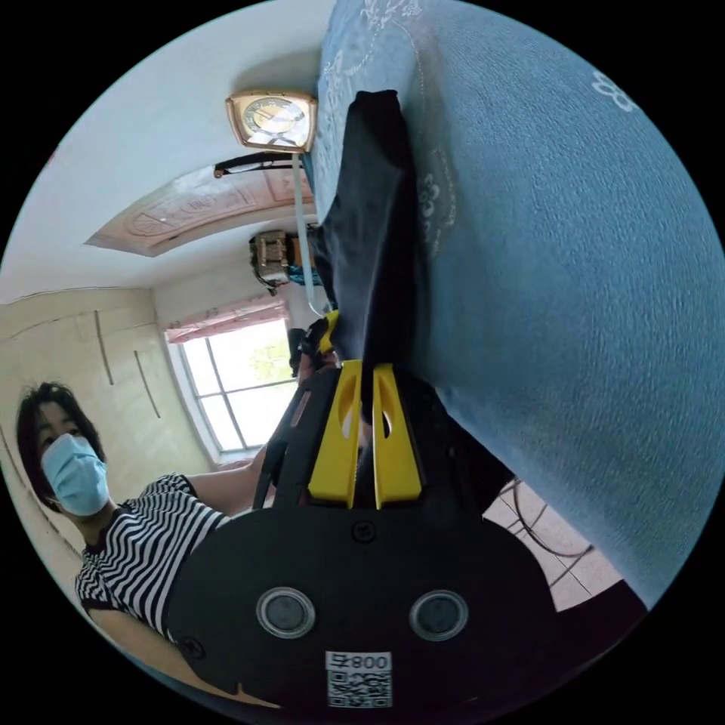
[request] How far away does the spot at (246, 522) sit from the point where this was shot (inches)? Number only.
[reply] 1.7
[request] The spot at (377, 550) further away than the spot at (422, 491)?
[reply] no
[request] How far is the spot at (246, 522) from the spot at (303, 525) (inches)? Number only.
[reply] 0.6
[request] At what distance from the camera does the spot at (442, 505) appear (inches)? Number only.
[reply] 2.2
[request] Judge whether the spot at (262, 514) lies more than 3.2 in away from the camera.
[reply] no
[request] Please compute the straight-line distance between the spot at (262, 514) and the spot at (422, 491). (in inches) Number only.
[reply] 1.9
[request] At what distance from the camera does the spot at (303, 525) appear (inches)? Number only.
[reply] 1.8
